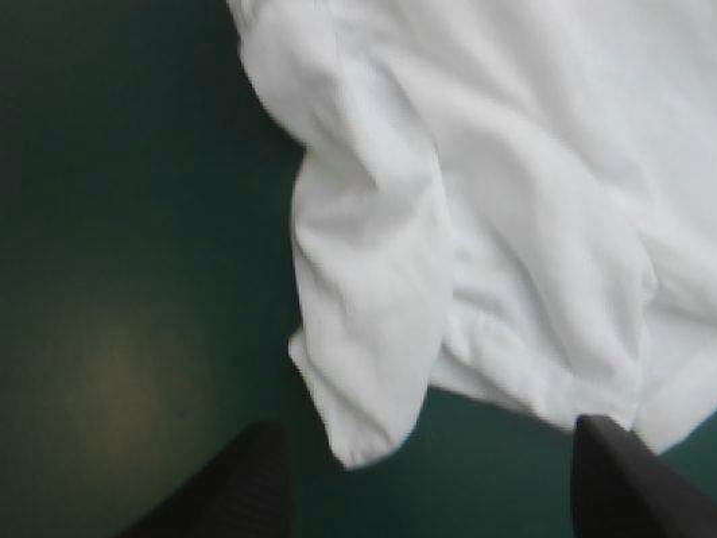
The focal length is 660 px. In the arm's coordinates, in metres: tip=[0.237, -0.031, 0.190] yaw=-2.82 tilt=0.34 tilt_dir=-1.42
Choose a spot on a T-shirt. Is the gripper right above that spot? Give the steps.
T-shirt: at (539, 201)
Spot straight below the gripper: (412, 379)
Gap right in the image ~ 0.048 m
Gap up in the image ~ 0.060 m
Image right, in the arm's axes = (cos(yaw), sin(yaw)) = (cos(-2.82), sin(-2.82)) = (-0.949, -0.316)
Image up, in the arm's axes = (-sin(yaw), cos(yaw)) = (0.316, -0.949)
Move = gap right * image right + gap up * image up = 0.048 * (-0.949, -0.316) + 0.060 * (0.316, -0.949) = (-0.027, -0.072) m
New position = tip + move = (0.237, -0.031) + (-0.027, -0.072) = (0.210, -0.103) m
Distance to move = sqrt((-0.027)**2 + (-0.072)**2) = 0.077 m
Lined up (within 0.02 m)? 0.077 >= 0.02, so no
